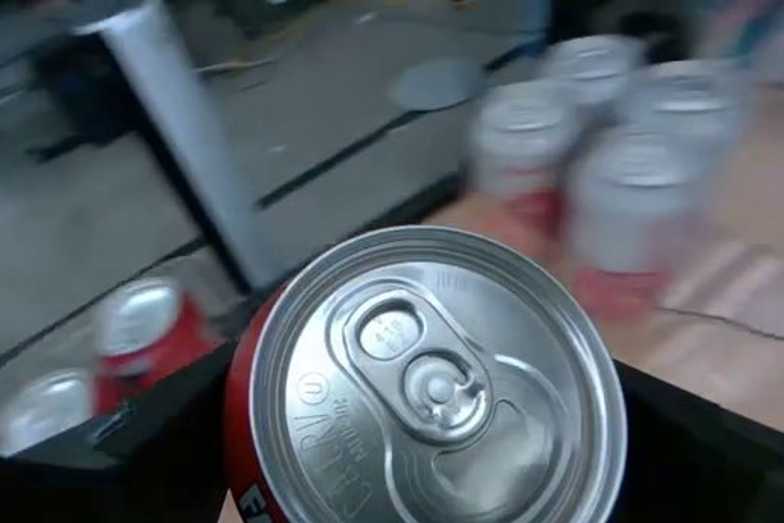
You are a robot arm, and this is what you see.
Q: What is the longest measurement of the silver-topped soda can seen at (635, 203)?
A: 121 millimetres
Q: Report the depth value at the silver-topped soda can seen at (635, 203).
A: 265 millimetres
